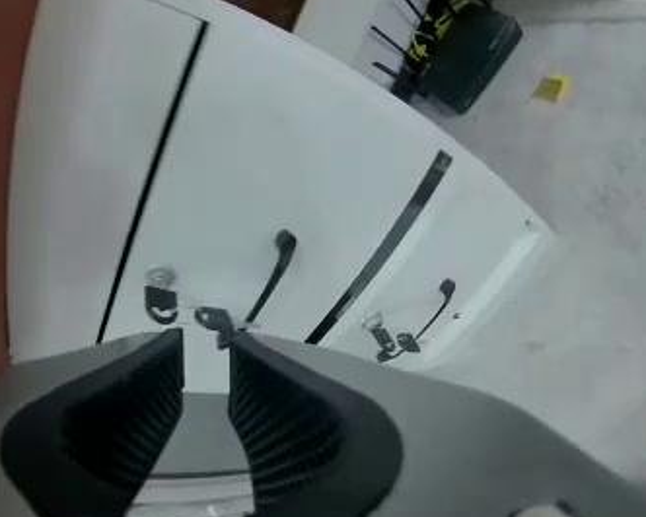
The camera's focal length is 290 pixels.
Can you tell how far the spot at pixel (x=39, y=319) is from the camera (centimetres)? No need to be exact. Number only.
16
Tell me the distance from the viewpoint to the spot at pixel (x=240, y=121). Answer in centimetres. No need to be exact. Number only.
14
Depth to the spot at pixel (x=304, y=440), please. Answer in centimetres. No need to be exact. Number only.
8
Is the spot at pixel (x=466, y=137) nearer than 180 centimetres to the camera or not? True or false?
True.
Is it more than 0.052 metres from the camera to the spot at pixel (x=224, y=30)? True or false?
True.
